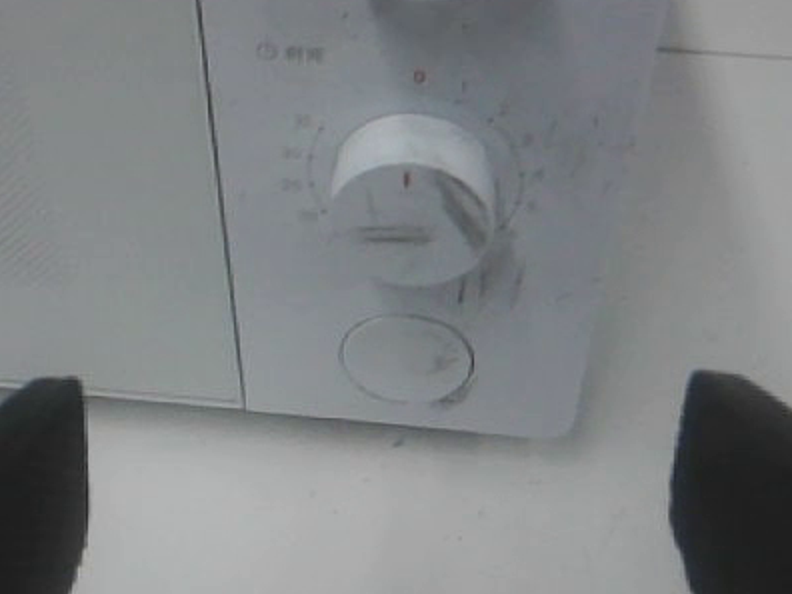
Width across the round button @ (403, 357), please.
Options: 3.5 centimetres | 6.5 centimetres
3.5 centimetres
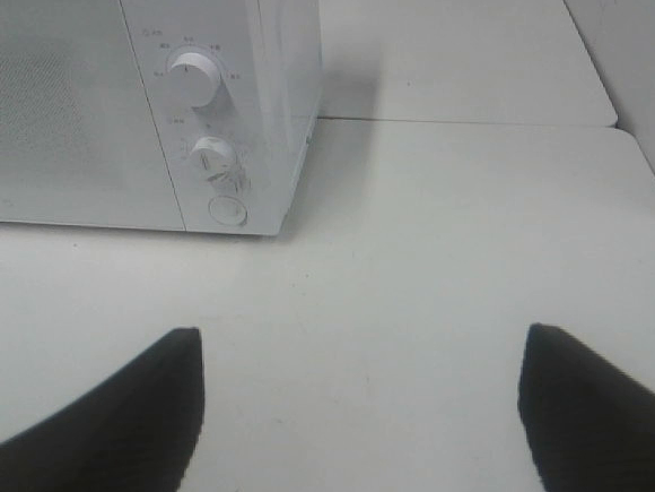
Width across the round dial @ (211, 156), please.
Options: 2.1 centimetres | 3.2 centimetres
3.2 centimetres
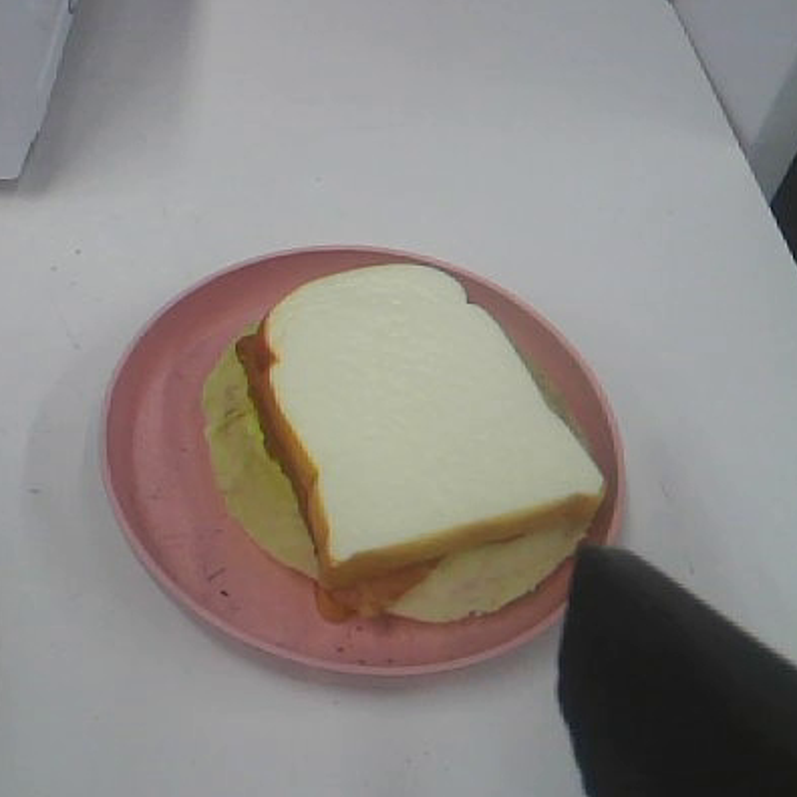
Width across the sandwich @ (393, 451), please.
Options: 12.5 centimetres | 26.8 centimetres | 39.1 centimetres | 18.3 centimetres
12.5 centimetres
